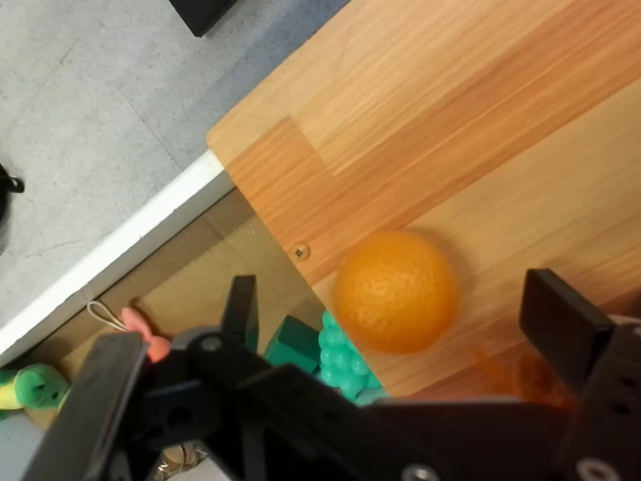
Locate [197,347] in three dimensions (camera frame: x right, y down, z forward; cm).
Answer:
(-2.8, 2.4, 11.0)

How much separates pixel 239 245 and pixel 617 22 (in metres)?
0.222

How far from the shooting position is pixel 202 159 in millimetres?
212

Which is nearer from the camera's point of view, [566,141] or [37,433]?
[566,141]

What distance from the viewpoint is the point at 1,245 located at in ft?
3.344

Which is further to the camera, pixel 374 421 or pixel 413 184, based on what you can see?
pixel 413 184

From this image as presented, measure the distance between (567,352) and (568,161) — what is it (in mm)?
61

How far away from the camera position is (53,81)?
868mm

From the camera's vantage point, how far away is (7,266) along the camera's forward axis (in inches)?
40.60

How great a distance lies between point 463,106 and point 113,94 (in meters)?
0.815

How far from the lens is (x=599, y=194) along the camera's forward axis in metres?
0.157

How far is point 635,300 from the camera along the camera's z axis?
16.3 cm

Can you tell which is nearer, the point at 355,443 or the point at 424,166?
the point at 355,443

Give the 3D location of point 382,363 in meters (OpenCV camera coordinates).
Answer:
(0.025, 0.049, 0.197)

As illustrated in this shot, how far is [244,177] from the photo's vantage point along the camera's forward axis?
7.62 inches

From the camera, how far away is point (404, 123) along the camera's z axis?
0.554 ft

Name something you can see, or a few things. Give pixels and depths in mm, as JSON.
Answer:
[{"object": "plastic orange", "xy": [396, 292], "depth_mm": 153}]

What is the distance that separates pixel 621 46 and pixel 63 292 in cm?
26.9
